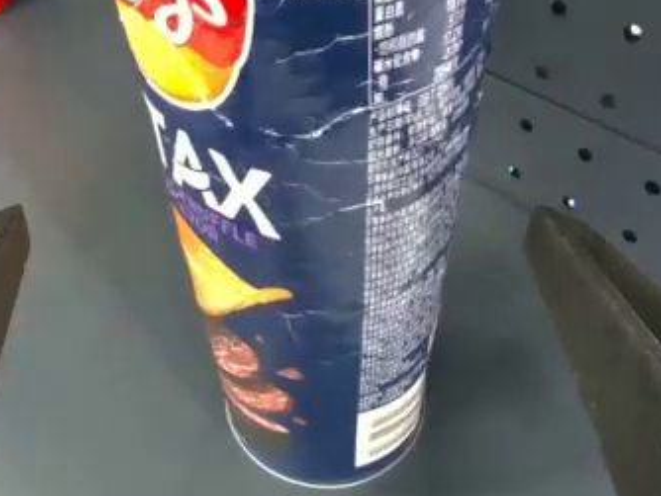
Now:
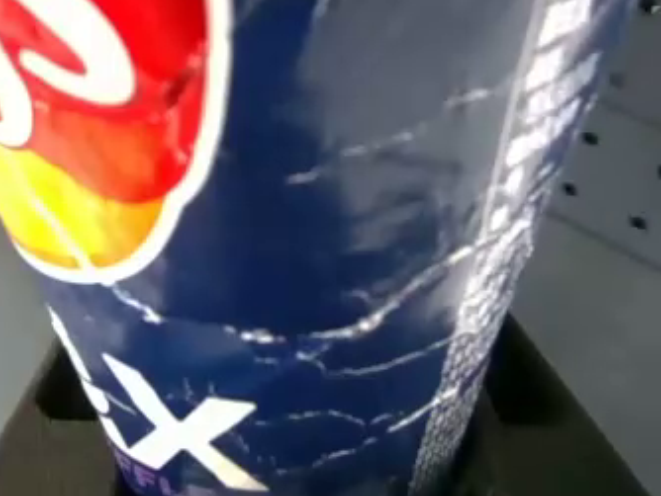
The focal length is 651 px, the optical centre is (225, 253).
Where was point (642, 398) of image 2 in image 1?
[547, 344]
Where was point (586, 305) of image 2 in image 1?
[516, 269]
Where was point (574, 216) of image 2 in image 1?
[519, 196]
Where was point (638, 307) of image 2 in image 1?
hidden
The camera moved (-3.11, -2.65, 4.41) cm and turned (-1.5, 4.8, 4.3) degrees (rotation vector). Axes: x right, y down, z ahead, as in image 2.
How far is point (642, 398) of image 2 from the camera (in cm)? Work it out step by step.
In image 1: (547, 344)
Lens distortion: small
Corrected for the turn = (547, 344) rotated by (1.5, -4.8, -4.3) degrees = (486, 302)
Parallax in x = 486 - 642 = -156 px
Pixels from centre = 486 - 225 = 261 px
Depth = (focal length × move right - pixels from centre × move ahead) / parallax = (651 × (-3.11) - 261 × 4.41) / (-156) = (-2024.61 - 1151.01) / (-156) = -3175.62 / (-156) = 20.4 cm
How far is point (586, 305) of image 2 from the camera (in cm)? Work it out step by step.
In image 1: (516, 269)
Lens distortion: small
Corrected for the turn = (516, 269) rotated by (1.5, -4.8, -4.3) degrees = (453, 233)
Parallax in x = 453 - 586 = -133 px
Pixels from centre = 453 - 225 = 228 px
Depth = (focal length × move right - pixels from centre × move ahead) / parallax = (651 × (-3.11) - 228 × 4.41) / (-133) = (-2024.61 - 1005.48) / (-133) = -3030.09 / (-133) = 22.8 cm
